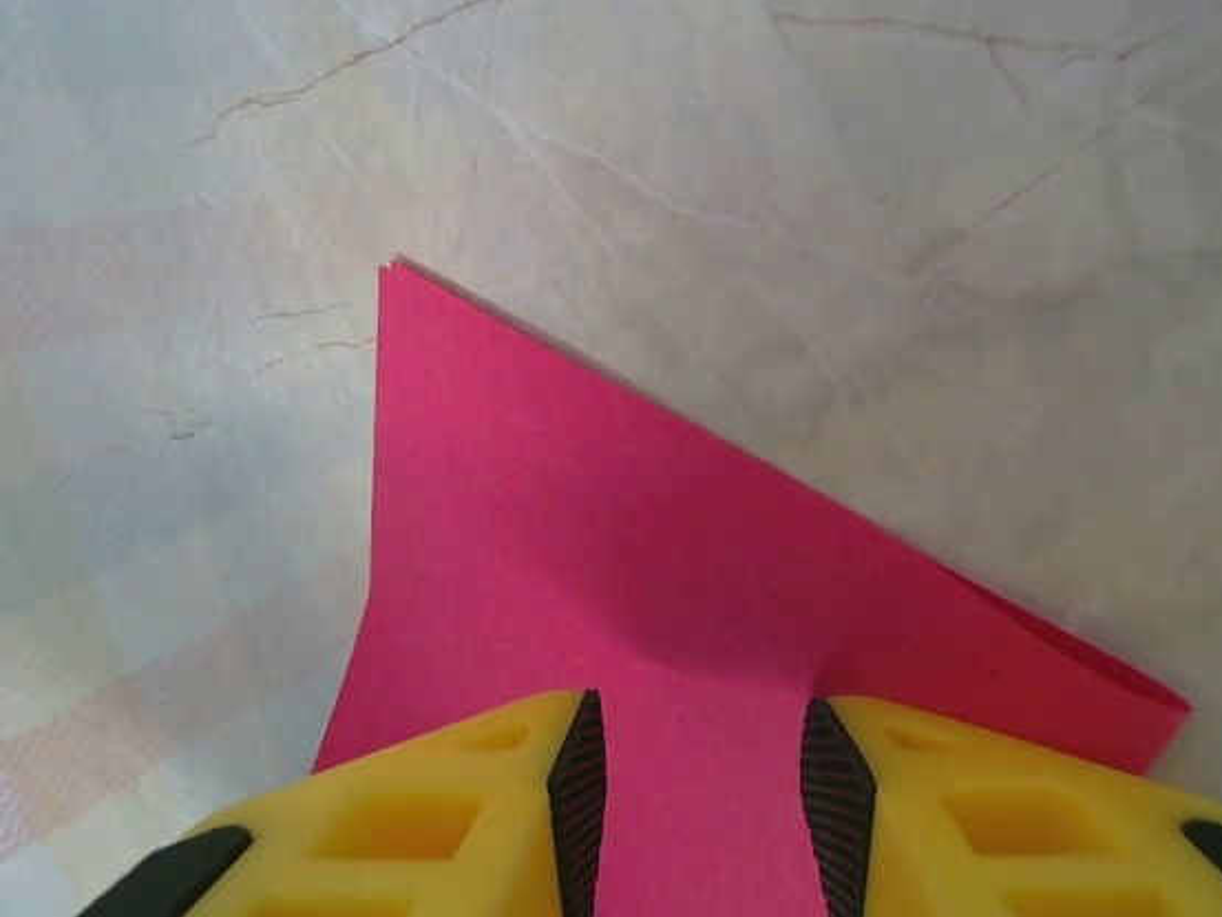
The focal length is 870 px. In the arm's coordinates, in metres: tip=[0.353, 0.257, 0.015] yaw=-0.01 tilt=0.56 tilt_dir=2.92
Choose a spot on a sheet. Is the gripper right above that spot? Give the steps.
Sheet: at (617, 515)
Spot straight below the gripper: (737, 704)
Offset right in the image: about -0.015 m
Offset up in the image: about 0.020 m
Image right, in the arm's axes = (cos(yaw), sin(yaw)) = (cos(-0.01), sin(-0.01)) = (1.000, -0.010)
Image up, in the arm's axes = (-sin(yaw), cos(yaw)) = (0.010, 1.000)
Move = offset right * image right + offset up * image up = -0.015 * (1.000, -0.010) + 0.020 * (0.010, 1.000) = (-0.015, 0.020) m
Target = tip + move = (0.353, 0.257) + (-0.015, 0.020) = (0.338, 0.277) m
Length of the move = sqrt((-0.015)^2 + 0.020^2) = 0.025 m
Lined up (within 0.02 m)? 0.025 >= 0.02, so no
